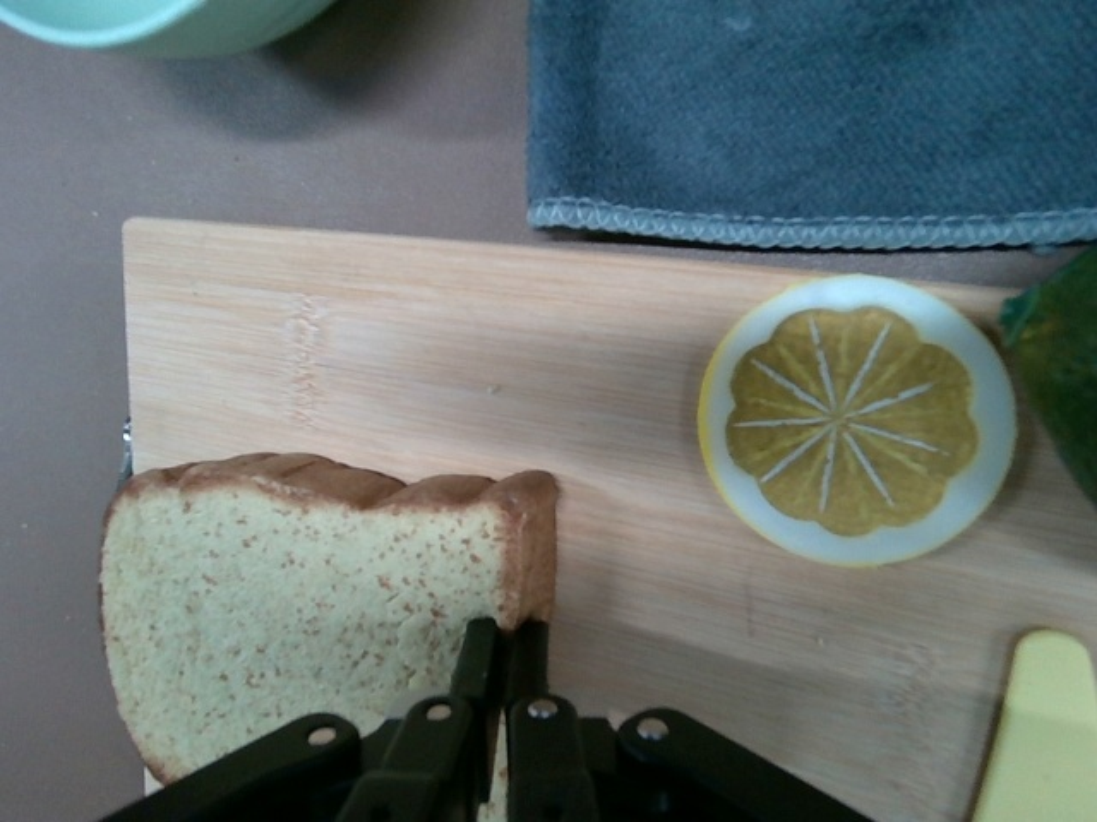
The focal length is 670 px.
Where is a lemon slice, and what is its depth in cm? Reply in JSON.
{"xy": [859, 415], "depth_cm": 13.0}
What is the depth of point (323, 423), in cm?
18.2
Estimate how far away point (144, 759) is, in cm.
20.5
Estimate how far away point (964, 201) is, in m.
0.13
